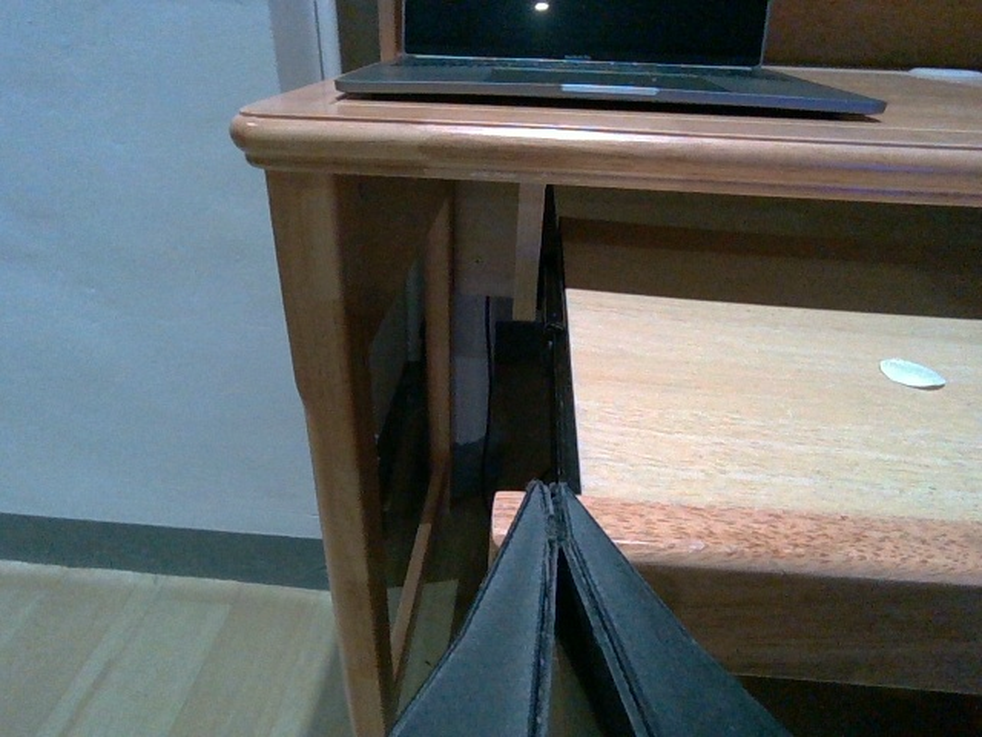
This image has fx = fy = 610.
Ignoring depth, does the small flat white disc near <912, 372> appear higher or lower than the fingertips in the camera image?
In the camera image, the small flat white disc near <912, 372> appears higher than the fingertips.
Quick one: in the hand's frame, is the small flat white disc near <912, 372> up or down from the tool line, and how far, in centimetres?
Go 6.1 cm down.
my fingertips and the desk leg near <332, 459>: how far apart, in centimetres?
The desk leg near <332, 459> is 33.6 cm away.
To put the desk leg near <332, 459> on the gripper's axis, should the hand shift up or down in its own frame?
It's down.
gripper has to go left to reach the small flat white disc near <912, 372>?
no
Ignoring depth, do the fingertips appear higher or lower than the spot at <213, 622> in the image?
The fingertips are higher in the image.
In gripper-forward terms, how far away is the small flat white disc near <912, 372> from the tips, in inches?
About 6.0 in along the axis.
